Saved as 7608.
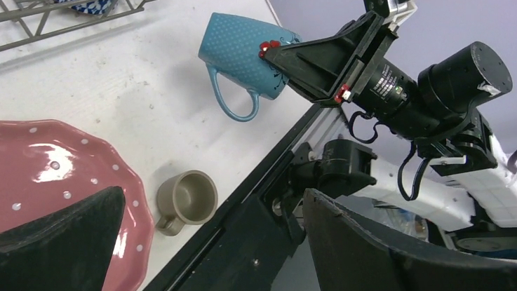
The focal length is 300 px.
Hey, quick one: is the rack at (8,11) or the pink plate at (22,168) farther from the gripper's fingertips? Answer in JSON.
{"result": "rack"}
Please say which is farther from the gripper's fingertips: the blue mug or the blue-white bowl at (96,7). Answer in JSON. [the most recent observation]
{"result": "blue-white bowl"}
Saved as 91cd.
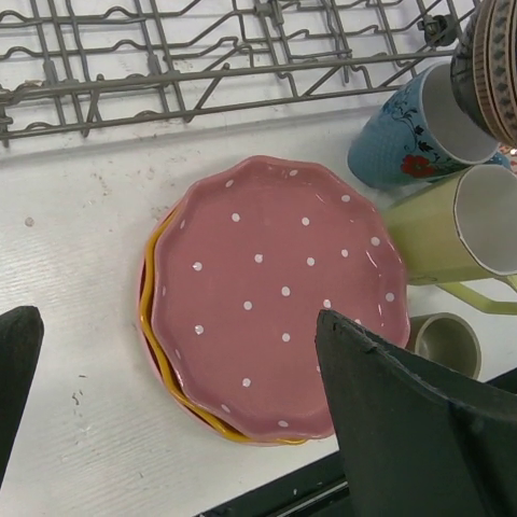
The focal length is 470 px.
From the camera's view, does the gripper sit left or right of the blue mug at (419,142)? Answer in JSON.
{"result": "left"}
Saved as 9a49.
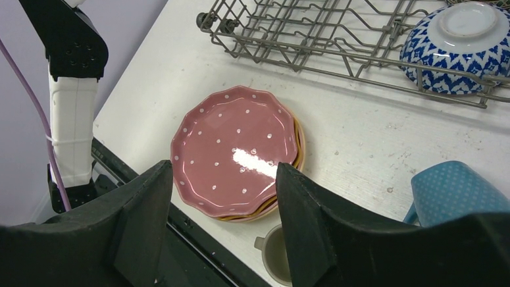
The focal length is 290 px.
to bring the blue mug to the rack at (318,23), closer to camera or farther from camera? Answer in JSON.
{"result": "farther"}
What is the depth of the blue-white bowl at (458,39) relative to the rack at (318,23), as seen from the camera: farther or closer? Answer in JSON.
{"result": "closer"}
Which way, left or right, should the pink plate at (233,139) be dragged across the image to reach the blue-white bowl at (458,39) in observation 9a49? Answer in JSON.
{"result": "right"}
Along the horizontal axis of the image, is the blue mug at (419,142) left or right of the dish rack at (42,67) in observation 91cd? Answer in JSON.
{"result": "right"}
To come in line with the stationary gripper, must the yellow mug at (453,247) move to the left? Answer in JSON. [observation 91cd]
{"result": true}
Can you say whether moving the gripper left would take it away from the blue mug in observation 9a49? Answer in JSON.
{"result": true}
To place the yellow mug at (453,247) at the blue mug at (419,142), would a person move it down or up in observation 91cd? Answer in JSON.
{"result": "up"}
